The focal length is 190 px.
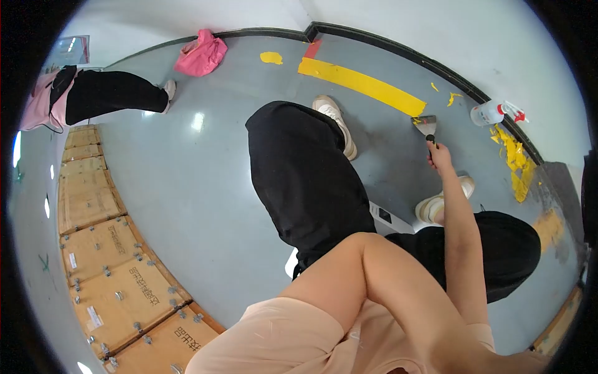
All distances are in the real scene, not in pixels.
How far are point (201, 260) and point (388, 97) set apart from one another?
4.983 ft

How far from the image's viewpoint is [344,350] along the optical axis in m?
0.135

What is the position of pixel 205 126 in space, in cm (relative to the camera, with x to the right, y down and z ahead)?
(-56.7, -40.4, 91.3)

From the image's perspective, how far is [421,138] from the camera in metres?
0.557

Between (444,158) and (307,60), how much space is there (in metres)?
0.622

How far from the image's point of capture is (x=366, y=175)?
65.3cm

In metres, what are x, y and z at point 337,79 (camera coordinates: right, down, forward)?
(0.119, -0.450, 0.612)

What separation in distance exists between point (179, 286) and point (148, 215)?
79.0cm

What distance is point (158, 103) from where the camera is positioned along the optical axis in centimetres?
92.8

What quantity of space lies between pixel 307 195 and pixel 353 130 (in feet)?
1.514

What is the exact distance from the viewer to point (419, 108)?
0.530m

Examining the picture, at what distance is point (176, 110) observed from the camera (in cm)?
101.6

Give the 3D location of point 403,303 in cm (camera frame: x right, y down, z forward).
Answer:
(9.1, 9.8, 14.2)

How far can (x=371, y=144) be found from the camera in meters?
0.622

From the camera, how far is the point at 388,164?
2.037 ft

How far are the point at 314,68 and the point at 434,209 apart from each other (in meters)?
0.682

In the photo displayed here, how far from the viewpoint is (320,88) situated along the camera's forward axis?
63.5 cm

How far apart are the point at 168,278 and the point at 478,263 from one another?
221.3 centimetres
